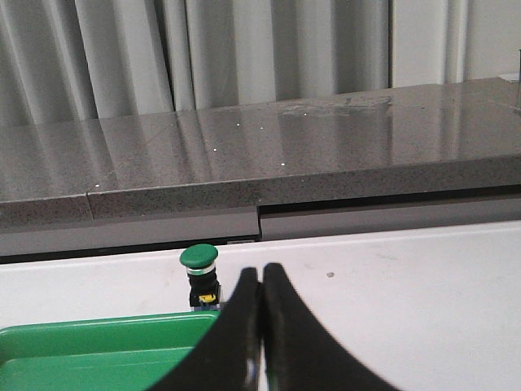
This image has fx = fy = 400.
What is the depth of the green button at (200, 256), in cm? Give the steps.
Physical size ~ 3.6 cm
Endpoints: (181, 256), (216, 256)
Apparent size = 216 - 181 = 35 px
Depth = focal length * physical size / apparent size = 400 * 3.6 / 35 = 41.1 cm
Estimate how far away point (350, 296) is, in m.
0.435
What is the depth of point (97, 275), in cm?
53.2
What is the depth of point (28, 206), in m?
0.548
